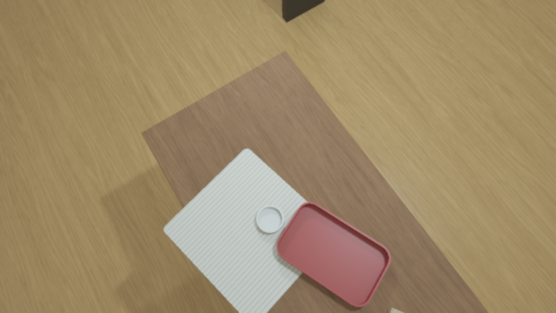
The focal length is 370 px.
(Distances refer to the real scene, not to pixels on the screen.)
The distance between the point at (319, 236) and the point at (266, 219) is 152 millimetres.
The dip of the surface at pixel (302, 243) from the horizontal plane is 0 deg.
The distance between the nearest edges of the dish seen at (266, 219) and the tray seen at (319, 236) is 13 millimetres.
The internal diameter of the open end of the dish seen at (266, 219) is 66 millimetres.
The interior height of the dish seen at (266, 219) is 13 millimetres.
